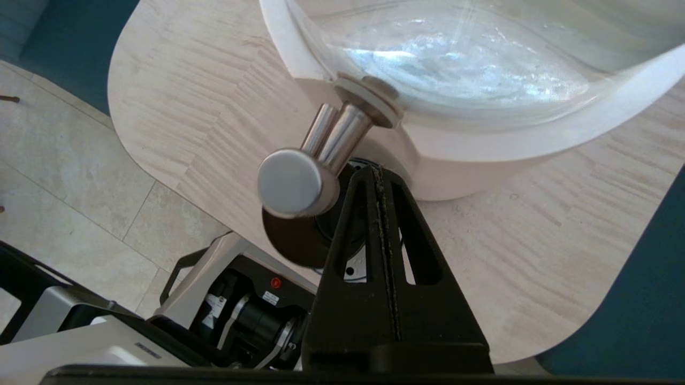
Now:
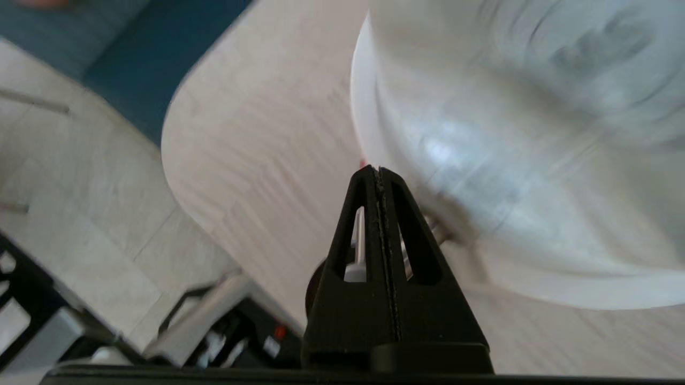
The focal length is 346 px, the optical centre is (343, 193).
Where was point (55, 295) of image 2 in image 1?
[41, 276]
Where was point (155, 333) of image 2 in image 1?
[158, 306]
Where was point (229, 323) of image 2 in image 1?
[226, 282]
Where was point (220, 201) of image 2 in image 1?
[180, 156]
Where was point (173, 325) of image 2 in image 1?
[172, 294]
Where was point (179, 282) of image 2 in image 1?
[172, 254]
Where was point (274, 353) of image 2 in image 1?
[274, 301]
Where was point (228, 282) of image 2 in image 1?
[219, 246]
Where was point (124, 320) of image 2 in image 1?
[126, 298]
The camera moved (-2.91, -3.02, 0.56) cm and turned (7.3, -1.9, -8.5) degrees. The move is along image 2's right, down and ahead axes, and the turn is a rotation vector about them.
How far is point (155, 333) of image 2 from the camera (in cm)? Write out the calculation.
In image 1: (158, 306)
Lens distortion: small
With the camera's turn undone = (158, 306) rotated by (-7.3, 1.9, 8.5) degrees = (146, 325)
Disparity in x = 146 - 155 = -9 px, too small to triangulate
Depth ≈ 124.1 cm
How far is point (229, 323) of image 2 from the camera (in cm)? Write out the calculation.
In image 1: (226, 282)
Lens distortion: small
With the camera's turn undone = (226, 282) rotated by (-7.3, 1.9, 8.5) degrees = (219, 311)
Disparity in y = 311 - 323 = -12 px
Pixels from centre = 311 - 193 = 118 px
Depth = (focal length * move down - pixels from centre * move ahead) / disparity = (346 * (-3.02) - 118 * 0.56) / (-12) = (-1044.92 - 66.08) / (-12) = -1111 / (-12) = 92.6 cm
